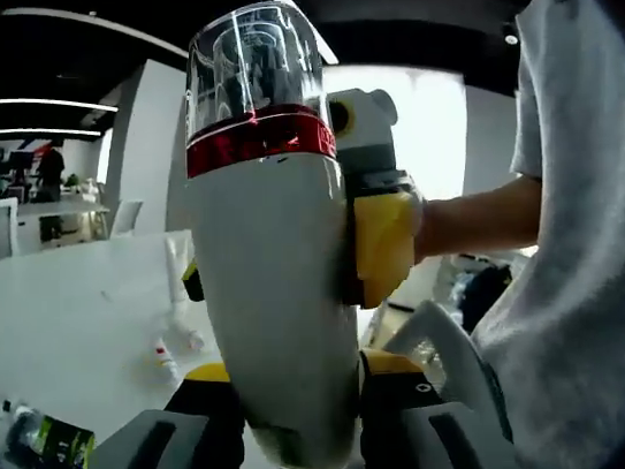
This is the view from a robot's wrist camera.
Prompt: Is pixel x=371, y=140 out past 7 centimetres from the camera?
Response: Yes.

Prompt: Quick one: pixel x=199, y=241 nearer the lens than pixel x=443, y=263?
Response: Yes.

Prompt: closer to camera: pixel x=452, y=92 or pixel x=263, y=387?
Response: Pixel x=263, y=387.

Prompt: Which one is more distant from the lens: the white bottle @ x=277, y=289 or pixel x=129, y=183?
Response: Pixel x=129, y=183.

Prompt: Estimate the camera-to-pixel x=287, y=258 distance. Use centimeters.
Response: Around 6.2 centimetres.

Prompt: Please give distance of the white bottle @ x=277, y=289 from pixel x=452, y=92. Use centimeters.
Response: Around 297.5 centimetres.

